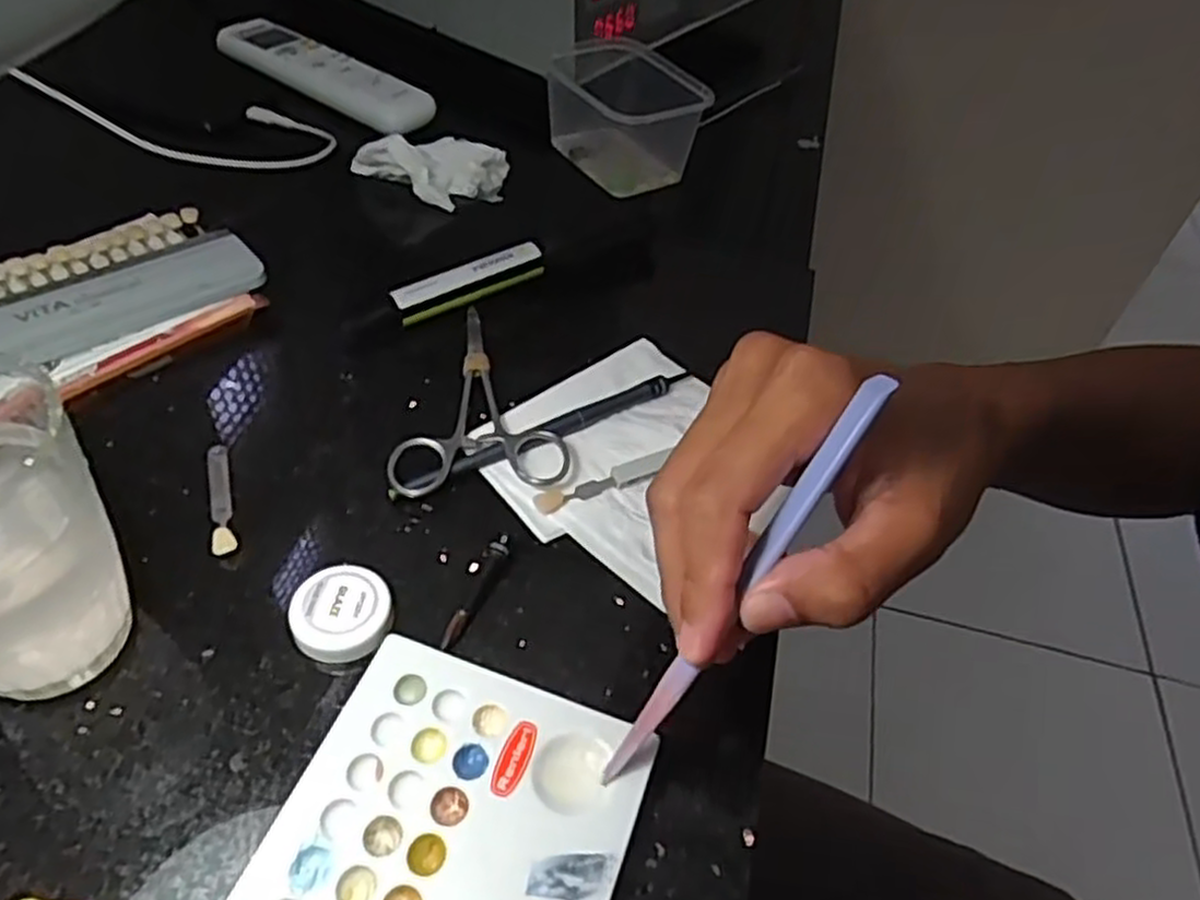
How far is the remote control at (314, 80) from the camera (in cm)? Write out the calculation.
Edge pixels: (221, 27), (428, 123)
Actual size across the line of sight ≈ 16.0 cm
Apparent size = sqrt((428 - 221)^2 + (123 - 27)^2) = 228 px
Focal length ≈ 820 px
Depth = focal length * actual size / apparent size = 820 * 16.0 / 228 = 57.5 cm
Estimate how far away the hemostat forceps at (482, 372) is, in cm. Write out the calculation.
Edge pixels: (475, 307), (391, 496)
Actual size across the line of sight ≈ 8.9 cm
Apparent size = sqrt((475 - 391)^2 + (496 - 307)^2) = 207 px
Depth = focal length * actual size / apparent size = 820 * 8.9 / 207 = 35.3 cm
